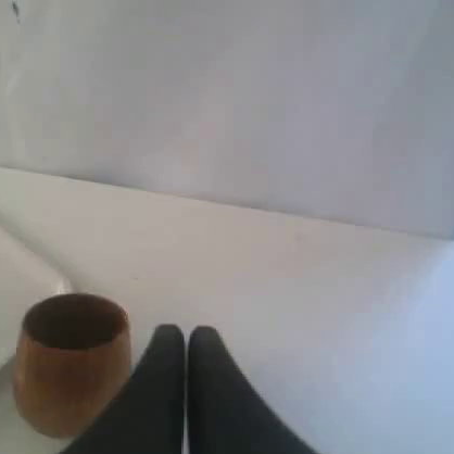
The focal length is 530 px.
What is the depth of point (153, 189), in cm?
52.5
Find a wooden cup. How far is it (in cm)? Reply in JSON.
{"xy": [74, 347], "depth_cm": 34.4}
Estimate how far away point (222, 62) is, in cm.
41.6
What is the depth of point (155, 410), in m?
0.082
